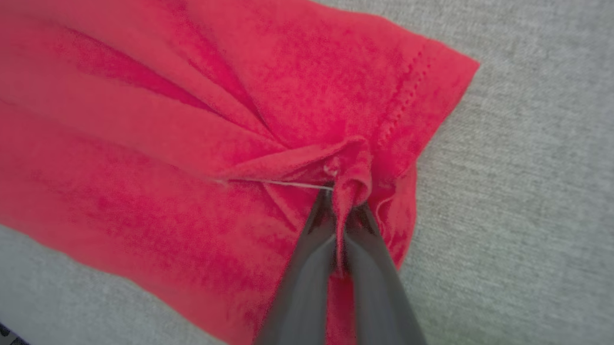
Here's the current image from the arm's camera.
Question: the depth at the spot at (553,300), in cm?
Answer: 8.6 cm.

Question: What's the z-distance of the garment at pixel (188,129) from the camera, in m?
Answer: Depth: 0.113 m.

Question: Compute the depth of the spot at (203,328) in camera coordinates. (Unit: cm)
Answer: Around 11.9 cm.

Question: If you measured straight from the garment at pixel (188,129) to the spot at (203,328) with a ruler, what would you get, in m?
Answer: Somewhere around 0.079 m.

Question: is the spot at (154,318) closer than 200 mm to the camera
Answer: Yes

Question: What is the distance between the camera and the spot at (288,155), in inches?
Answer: Approximately 3.9 in.

